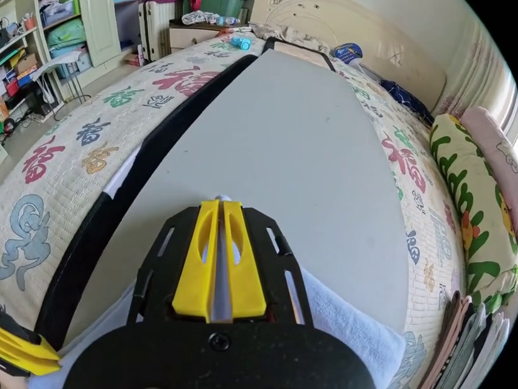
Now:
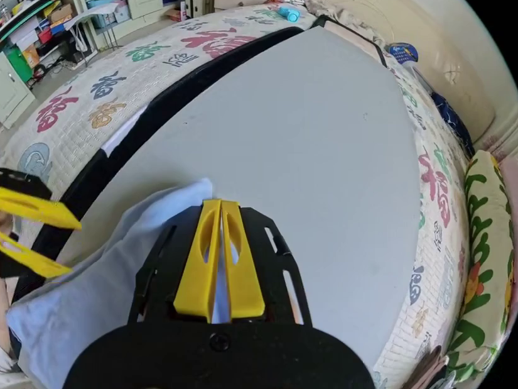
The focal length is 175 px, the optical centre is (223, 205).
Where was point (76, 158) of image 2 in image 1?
[76, 205]
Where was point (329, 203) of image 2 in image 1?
[321, 201]
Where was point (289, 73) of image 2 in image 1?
[257, 99]
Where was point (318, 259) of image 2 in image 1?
[327, 249]
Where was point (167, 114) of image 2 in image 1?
[161, 152]
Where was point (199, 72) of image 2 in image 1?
[180, 111]
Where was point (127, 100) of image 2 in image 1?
[118, 144]
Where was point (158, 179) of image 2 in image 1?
[170, 211]
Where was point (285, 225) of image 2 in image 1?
[292, 227]
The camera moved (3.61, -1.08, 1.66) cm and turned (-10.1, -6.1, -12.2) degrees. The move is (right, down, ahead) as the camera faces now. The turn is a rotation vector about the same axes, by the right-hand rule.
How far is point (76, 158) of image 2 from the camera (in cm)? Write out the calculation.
In image 1: (76, 205)
Lens distortion: too large to triangulate
Estimated depth: about 20.2 cm
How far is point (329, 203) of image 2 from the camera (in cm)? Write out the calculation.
In image 1: (321, 201)
Lens distortion: too large to triangulate
Estimated depth: about 20.2 cm
